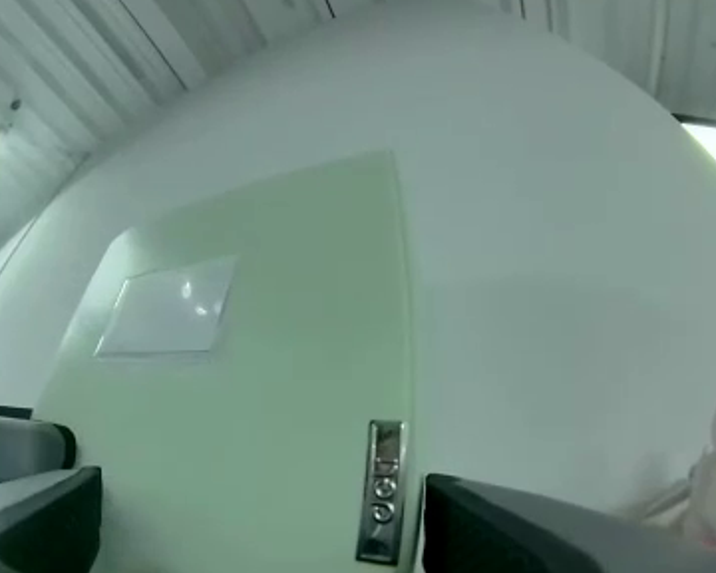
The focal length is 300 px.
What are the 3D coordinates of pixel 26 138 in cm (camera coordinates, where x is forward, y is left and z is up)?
(113.8, 209.6, 113.1)

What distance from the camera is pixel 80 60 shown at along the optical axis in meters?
0.965

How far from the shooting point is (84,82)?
1.062 m

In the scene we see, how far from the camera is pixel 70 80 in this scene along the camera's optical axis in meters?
1.019

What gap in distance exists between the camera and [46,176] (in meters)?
1.401

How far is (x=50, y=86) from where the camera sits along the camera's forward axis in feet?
3.237

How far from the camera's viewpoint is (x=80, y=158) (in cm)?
139.7

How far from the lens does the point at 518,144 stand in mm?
292

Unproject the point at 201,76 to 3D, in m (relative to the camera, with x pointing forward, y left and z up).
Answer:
(1.051, 0.597, 0.934)

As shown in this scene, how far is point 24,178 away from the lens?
1343mm

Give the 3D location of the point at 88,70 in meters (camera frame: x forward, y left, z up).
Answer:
(1.023, 1.321, 1.259)

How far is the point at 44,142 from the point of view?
1215mm
